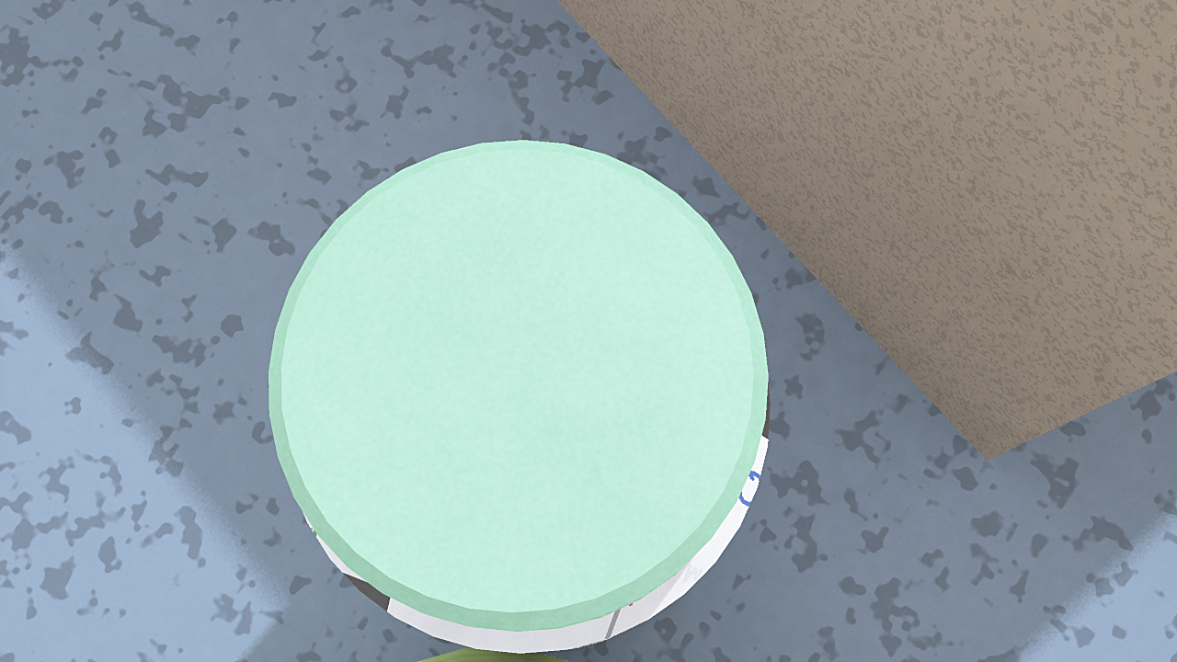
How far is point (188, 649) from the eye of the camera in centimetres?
29.2

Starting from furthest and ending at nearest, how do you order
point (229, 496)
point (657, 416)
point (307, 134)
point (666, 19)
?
point (307, 134)
point (229, 496)
point (666, 19)
point (657, 416)

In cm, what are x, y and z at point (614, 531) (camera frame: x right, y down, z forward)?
(0.3, 2.3, 14.9)

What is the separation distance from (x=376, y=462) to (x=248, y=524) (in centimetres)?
16.0

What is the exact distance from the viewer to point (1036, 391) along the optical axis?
9.88 inches

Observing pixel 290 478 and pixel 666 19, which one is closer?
pixel 290 478

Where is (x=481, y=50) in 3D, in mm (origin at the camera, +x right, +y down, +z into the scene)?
(-27, -71, 326)

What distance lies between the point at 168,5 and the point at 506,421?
0.224 meters

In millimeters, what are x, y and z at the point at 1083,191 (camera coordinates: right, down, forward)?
(73, -20, 189)

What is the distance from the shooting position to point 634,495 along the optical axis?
0.491 ft

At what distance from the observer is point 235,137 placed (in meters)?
0.321

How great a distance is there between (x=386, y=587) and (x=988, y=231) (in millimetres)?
127

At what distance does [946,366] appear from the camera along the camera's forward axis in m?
0.281

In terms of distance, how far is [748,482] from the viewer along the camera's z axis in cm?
16.9

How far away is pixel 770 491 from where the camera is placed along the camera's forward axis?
29.9 centimetres

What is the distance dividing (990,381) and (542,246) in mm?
142

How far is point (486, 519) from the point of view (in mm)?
149

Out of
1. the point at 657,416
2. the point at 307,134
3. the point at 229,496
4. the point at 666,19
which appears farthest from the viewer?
the point at 307,134

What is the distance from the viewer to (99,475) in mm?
301

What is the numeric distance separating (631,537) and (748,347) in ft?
0.087
